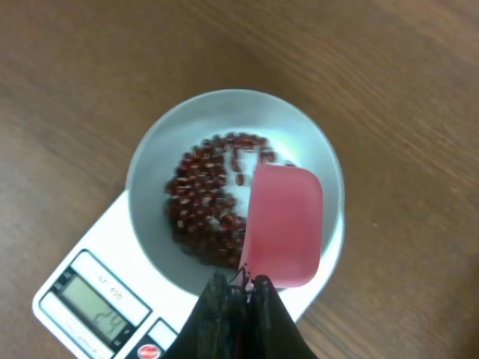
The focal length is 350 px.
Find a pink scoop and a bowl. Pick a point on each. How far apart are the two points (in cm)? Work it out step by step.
Pink scoop: pixel (282, 251), depth ≈ 10.5 cm
Bowl: pixel (221, 112), depth ≈ 22.3 cm
Offset in the image plane ≈ 6.3 cm
Depth offset = 22.3 − 10.5 = 11.8 cm
Straight-line distance = √(offset in the image plane² + depth offset²) = √(6.3² + 11.8²) = 13.4 cm
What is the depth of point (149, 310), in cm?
24.5
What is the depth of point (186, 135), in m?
0.23
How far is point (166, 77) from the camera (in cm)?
30.3
